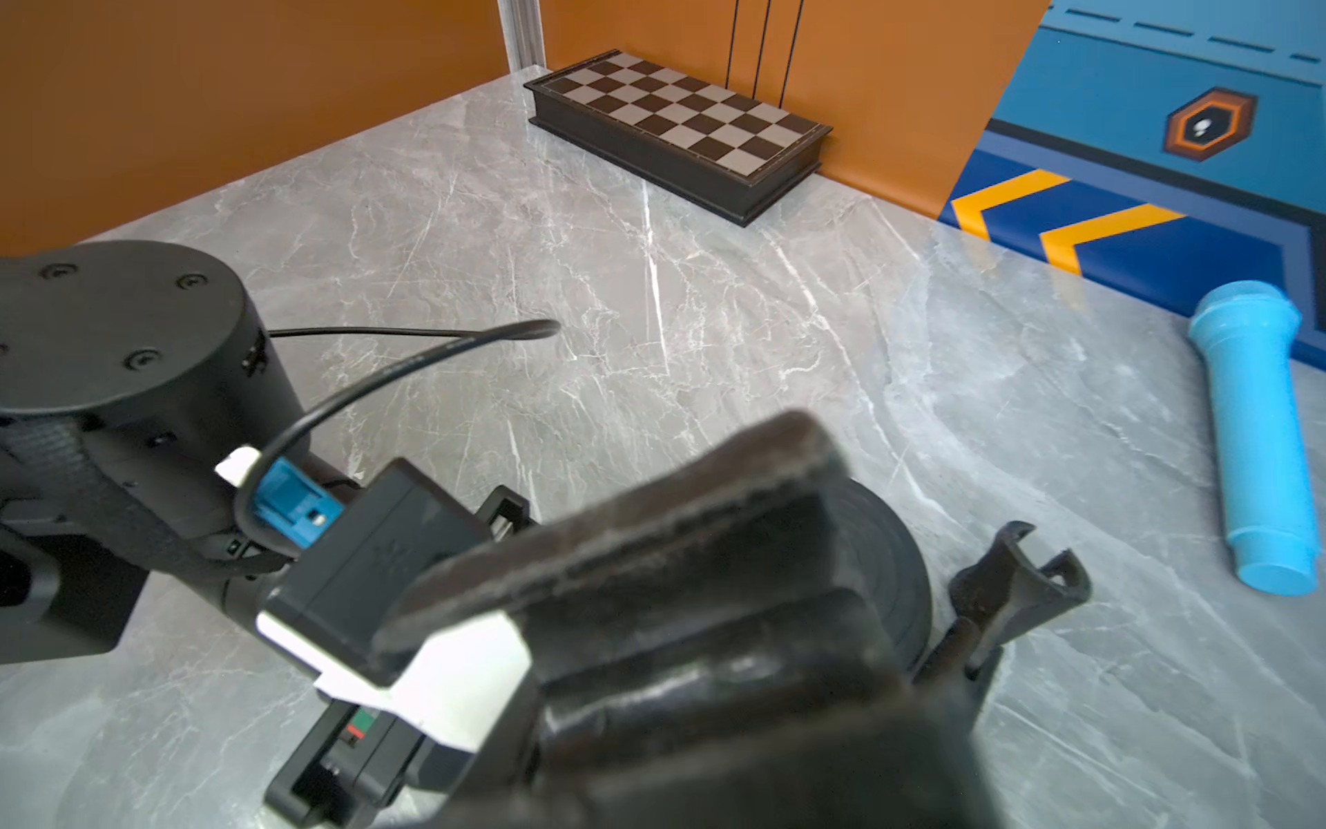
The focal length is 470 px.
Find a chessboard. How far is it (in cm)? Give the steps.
Location: (642, 113)
Edges: (536, 79), (798, 180)
Size in pixels = √((798 − 536)² + (180 − 79)²) = 281 px
True size ≈ 32.1 cm
Depth = focal length × true size ÷ size in pixels = 470 × 32.1 ÷ 281 = 53.7 cm
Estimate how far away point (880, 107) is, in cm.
46.7
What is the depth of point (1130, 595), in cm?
25.1
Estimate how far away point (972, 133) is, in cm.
43.4
